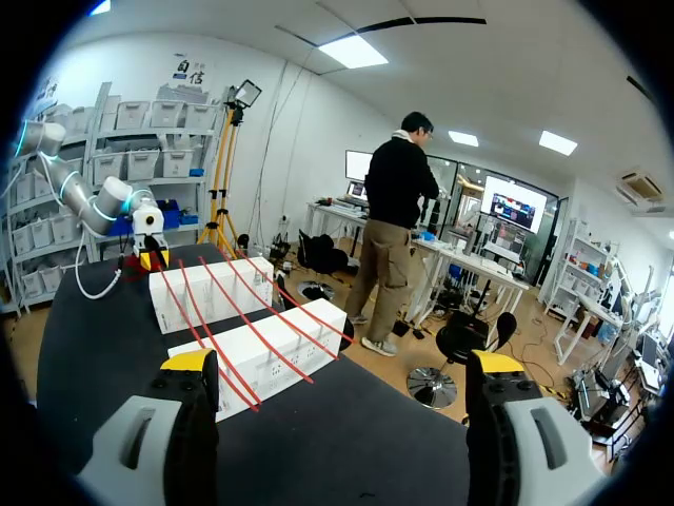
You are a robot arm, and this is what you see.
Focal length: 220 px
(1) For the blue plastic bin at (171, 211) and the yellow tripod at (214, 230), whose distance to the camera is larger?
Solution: yellow tripod
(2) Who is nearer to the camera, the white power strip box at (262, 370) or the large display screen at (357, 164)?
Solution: white power strip box
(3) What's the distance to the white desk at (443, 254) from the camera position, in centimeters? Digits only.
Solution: 159.3
